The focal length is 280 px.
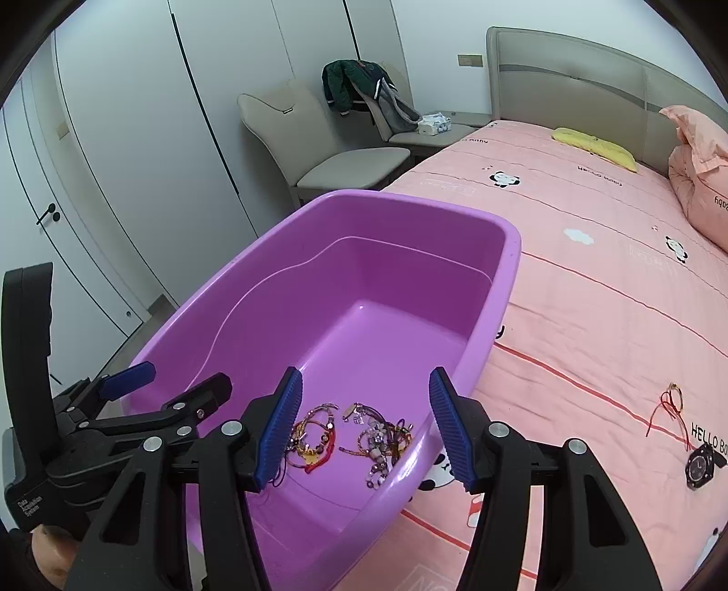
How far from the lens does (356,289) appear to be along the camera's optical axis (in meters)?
0.429

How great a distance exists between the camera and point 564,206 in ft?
1.839

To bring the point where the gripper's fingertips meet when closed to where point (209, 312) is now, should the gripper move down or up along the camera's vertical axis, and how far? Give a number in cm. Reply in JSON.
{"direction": "up", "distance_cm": 3.4}

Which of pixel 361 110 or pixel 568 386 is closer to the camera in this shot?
pixel 568 386

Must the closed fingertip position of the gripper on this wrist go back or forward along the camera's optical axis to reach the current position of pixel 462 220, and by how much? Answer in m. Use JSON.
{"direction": "forward", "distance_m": 0.138}

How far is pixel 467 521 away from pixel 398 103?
5.100 feet

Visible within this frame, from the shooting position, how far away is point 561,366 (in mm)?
307

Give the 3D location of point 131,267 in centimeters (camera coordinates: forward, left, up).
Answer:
(119.4, 137.6, 25.0)

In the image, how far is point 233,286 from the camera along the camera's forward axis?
0.272m

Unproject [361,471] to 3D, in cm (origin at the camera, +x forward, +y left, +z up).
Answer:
(27.7, 0.4, -18.2)

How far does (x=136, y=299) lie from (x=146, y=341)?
27.6 centimetres

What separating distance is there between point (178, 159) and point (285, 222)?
3.153ft

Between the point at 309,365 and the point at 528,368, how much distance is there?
0.301m

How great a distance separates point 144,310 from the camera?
136.0cm

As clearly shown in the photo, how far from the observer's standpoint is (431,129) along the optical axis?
43.20 inches

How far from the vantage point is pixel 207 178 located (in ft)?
3.098

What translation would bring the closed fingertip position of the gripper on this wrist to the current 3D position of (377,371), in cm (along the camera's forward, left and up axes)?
(23.3, -1.4, -4.5)

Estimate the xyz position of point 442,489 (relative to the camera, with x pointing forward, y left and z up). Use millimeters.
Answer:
(246, -82, -192)

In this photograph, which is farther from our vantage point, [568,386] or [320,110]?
[320,110]

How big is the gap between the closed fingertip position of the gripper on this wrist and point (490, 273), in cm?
20.9

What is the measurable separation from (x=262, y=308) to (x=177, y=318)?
0.349 feet

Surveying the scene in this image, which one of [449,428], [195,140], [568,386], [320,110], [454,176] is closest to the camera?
[449,428]

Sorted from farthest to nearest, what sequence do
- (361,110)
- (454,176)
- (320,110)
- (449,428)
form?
(361,110) > (320,110) > (454,176) > (449,428)

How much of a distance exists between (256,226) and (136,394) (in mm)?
1205

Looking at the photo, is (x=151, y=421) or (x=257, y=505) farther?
(x=257, y=505)

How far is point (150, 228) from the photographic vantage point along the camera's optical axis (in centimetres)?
84.4

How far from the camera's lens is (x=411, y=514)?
233 mm
